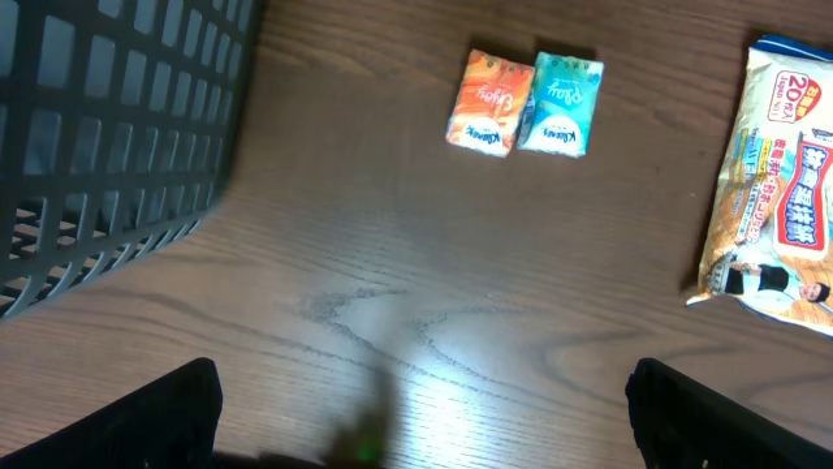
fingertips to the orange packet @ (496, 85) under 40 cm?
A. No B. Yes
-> B.
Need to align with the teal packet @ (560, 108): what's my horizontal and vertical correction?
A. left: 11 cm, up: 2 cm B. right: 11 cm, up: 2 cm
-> B.
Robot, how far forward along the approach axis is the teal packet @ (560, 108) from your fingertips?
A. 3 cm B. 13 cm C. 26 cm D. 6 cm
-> C.
